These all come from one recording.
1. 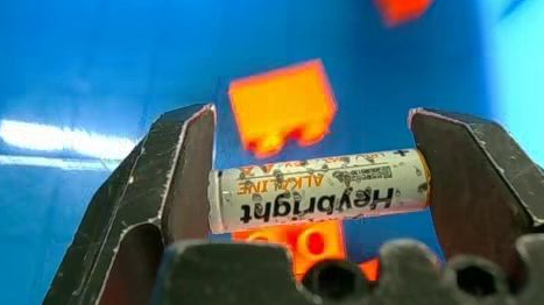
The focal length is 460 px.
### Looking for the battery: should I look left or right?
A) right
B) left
A

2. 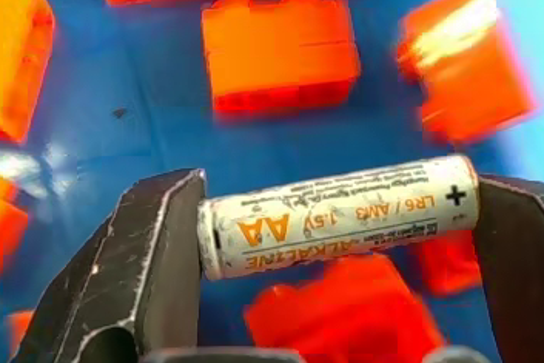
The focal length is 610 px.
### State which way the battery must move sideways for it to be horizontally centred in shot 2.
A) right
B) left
B

